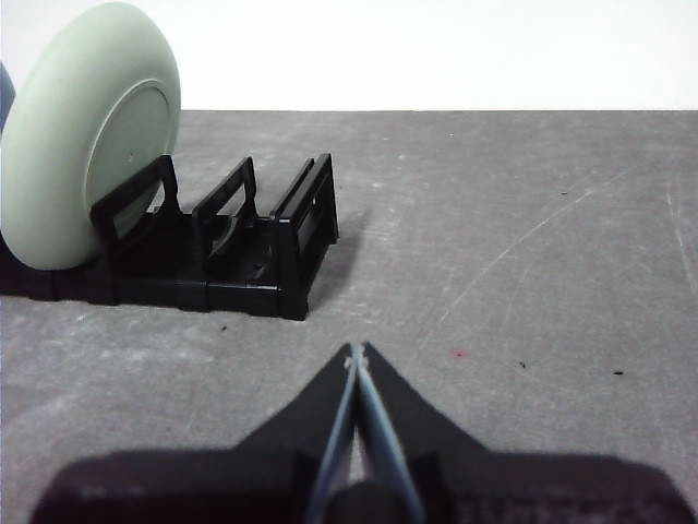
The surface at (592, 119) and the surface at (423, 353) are 20.7 in apart.
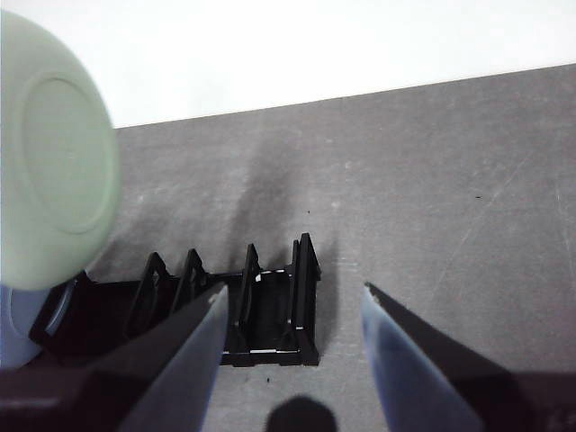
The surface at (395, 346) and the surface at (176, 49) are 29.5 in apart.
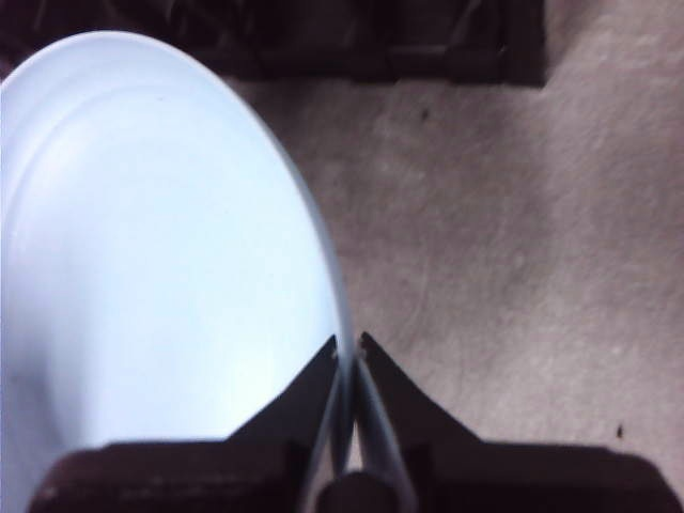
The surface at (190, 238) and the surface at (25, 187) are 3.2 in apart.
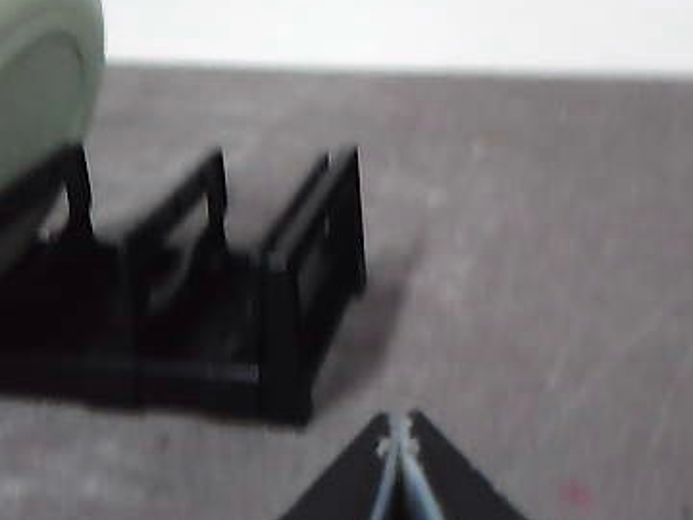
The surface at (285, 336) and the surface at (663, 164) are 13.4 in apart.
